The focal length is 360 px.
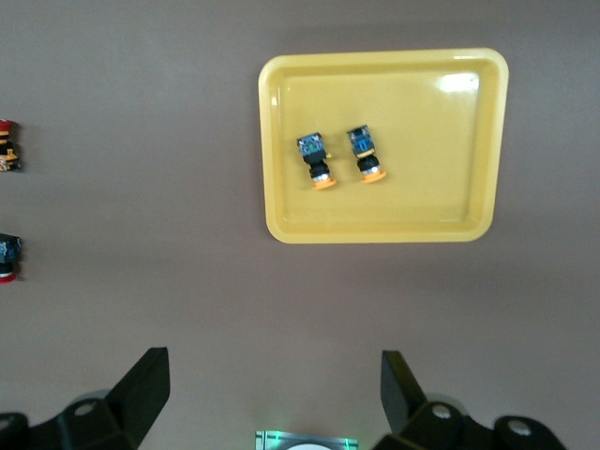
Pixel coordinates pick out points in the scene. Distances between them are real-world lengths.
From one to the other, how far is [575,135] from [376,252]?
32.9cm

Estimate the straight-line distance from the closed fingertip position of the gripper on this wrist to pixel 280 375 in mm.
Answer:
527

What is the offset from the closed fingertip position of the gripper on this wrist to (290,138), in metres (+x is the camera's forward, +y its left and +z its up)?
(0.378, 0.007, 0.191)

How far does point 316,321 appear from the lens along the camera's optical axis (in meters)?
0.61

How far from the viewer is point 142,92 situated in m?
0.53

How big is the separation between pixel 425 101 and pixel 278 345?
0.46m

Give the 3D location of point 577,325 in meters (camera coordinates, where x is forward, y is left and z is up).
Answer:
(0.589, -0.451, -0.163)

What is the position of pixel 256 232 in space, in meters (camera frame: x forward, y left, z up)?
(0.581, 0.073, -0.009)

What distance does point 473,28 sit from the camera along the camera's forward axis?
1.601 feet

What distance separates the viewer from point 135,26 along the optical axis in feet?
1.68

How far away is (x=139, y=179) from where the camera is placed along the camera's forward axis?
56.9 centimetres

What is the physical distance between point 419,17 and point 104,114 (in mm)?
477

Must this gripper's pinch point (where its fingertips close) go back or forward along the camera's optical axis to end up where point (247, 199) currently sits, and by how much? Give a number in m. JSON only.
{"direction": "forward", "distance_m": 0.404}

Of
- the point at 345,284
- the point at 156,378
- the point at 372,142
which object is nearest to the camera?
the point at 156,378

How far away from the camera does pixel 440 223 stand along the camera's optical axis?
0.56m

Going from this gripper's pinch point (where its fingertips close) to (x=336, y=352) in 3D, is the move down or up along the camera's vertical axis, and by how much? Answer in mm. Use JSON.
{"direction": "down", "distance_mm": 158}

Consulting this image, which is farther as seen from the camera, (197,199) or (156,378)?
(197,199)

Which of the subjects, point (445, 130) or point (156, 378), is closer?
point (156, 378)

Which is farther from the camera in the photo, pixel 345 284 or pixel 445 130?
pixel 345 284

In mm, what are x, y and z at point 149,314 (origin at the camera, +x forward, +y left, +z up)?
(630, 267, -154)

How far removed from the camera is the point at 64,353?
26.08 inches

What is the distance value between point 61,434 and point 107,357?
66.0cm

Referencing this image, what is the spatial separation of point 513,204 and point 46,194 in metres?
0.74

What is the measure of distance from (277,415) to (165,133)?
53.3cm

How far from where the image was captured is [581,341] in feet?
1.96

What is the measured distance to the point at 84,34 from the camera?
1.697 ft

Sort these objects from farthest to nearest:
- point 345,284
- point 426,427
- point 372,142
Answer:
point 345,284
point 372,142
point 426,427
